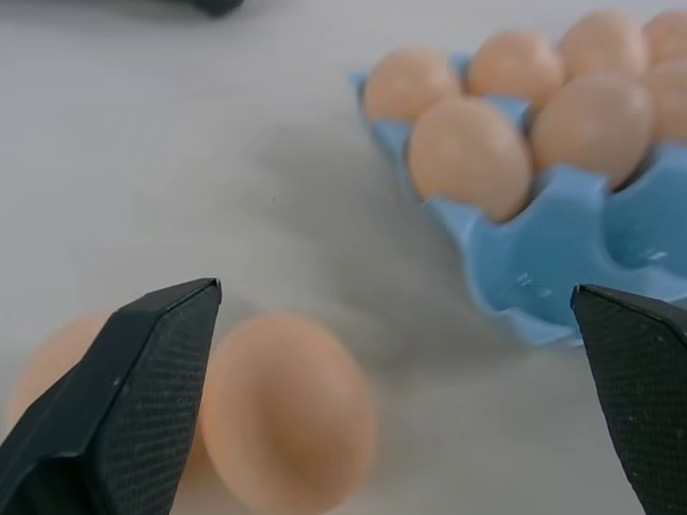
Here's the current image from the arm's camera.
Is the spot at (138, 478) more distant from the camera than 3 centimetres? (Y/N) Y
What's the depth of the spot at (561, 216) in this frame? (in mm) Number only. 160
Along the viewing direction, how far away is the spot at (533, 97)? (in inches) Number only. 8
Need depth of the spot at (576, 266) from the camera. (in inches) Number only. 6
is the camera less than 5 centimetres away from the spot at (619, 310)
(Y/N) N
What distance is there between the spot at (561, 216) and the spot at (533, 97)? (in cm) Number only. 6
